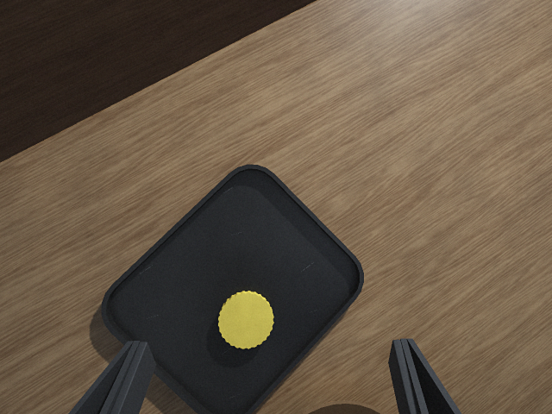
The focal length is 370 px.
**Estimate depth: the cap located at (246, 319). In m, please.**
Roughly 0.372 m.

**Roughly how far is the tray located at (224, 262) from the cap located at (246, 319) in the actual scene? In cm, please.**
The distance is about 6.1 cm.

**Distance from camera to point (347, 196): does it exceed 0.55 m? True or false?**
False.

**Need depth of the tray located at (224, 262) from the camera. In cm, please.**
The depth is 38.6 cm.

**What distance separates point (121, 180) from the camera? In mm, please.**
About 385 mm from the camera.

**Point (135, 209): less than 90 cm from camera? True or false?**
True.

